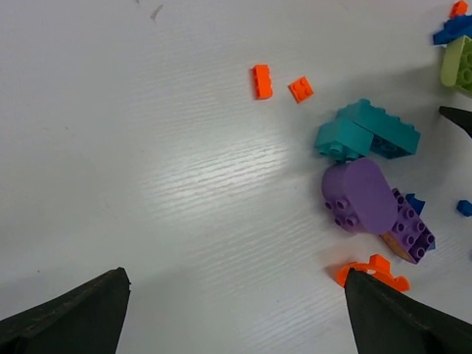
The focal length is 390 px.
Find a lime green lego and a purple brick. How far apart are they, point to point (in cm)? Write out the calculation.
Lime green lego: at (465, 55), depth: about 34.3 cm
Purple brick: at (358, 196), depth: about 29.4 cm
Difference across the image: about 17.3 cm
Depth difference = 34.3 - 29.4 = 4.9 cm
Straight-line distance = sqrt(difference across the image^2 + depth difference^2) = sqrt(17.3^2 + 4.9^2) = 18.0 cm
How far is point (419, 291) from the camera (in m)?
0.36
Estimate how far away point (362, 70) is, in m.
0.33
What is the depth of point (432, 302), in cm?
36.6
